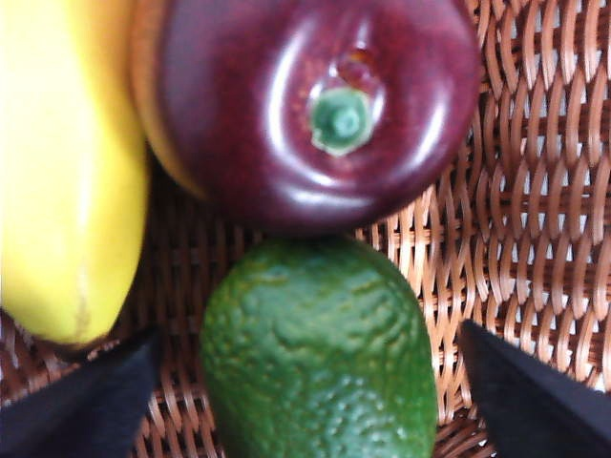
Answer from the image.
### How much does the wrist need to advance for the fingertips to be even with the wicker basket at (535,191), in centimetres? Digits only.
2.2

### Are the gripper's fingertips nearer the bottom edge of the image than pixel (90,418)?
No

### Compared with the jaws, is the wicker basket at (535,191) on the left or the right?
right

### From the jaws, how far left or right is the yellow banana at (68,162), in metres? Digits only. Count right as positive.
-0.051

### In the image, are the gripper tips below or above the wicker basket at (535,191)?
Below

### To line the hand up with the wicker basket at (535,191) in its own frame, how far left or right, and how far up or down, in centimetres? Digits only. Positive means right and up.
(6.6, 3.6)

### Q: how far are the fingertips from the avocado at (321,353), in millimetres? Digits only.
36

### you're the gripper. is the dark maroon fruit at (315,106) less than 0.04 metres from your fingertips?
No

